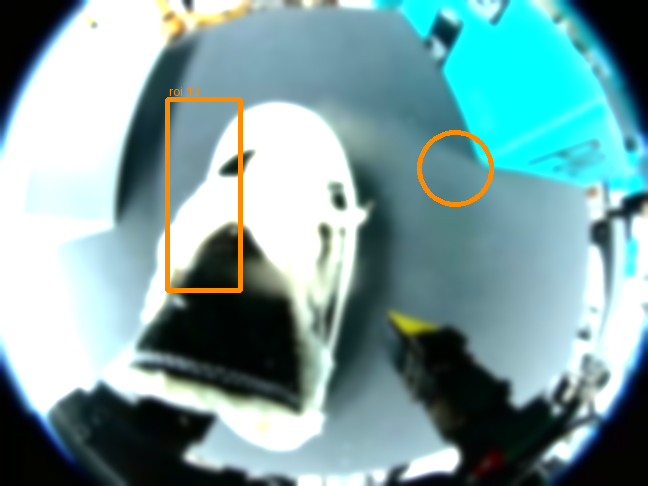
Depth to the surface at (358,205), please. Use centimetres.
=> approximately 15.9 cm
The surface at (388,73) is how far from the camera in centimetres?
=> approximately 16.0 cm
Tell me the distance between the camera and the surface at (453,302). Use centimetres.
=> approximately 16.0 cm
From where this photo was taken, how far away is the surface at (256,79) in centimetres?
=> approximately 15.9 cm
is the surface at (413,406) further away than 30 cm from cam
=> no
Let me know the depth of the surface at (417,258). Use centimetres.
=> approximately 16.0 cm
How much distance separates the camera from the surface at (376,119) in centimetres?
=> approximately 16.0 cm
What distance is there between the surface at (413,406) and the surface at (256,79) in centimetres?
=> approximately 36.9 cm
